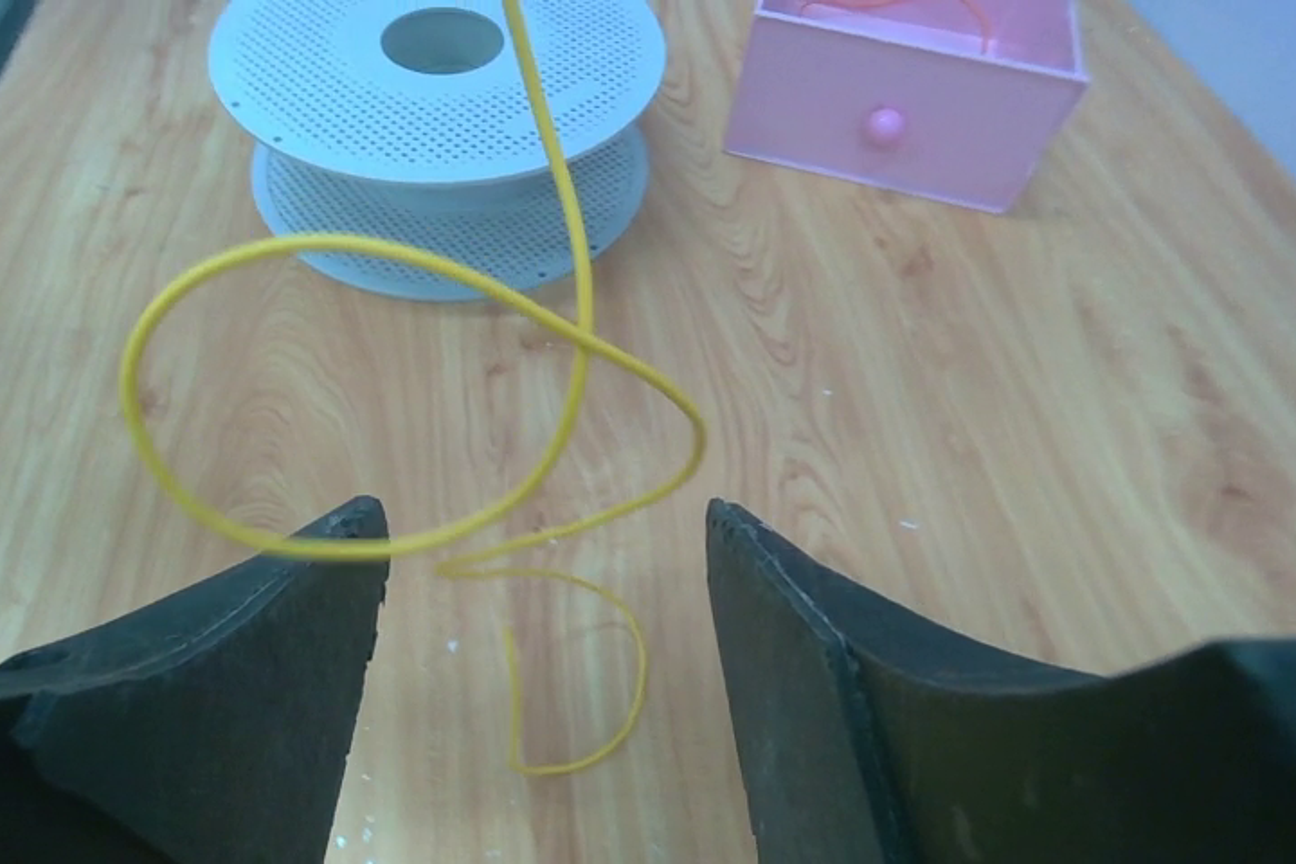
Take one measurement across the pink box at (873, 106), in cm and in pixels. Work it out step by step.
Actual size ≈ 15.2 cm
Edges: (733, 106), (1075, 106)
Size in the image = 1075 - 733 = 342 px
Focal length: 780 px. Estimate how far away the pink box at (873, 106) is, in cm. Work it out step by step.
Distance = focal length · actual size / size in the image = 780 · 15.2 / 342 = 34.7 cm
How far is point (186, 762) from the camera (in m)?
0.07
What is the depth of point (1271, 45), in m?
0.43
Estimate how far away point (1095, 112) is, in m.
0.45
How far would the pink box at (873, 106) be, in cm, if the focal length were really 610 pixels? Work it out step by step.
Distance = focal length · actual size / size in the image = 610 · 15.2 / 342 = 27.1 cm
